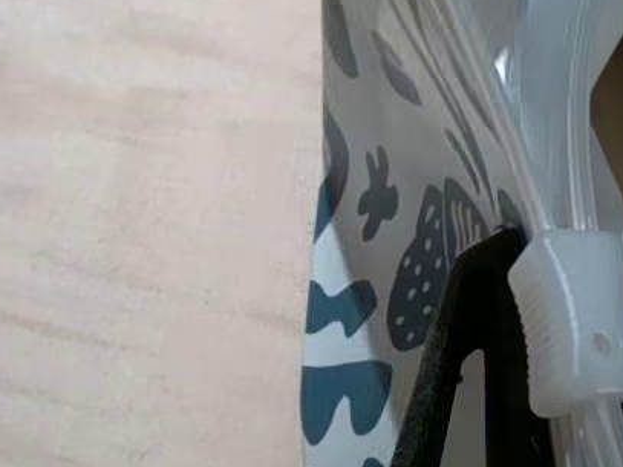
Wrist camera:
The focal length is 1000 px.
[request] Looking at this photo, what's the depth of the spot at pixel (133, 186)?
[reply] about 0.27 m
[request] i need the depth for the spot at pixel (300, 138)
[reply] about 0.28 m
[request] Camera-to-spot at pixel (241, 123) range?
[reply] about 0.29 m
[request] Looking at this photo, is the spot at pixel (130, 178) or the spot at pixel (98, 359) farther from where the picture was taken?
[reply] the spot at pixel (130, 178)
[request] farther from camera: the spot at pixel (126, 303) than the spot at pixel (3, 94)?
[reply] nope
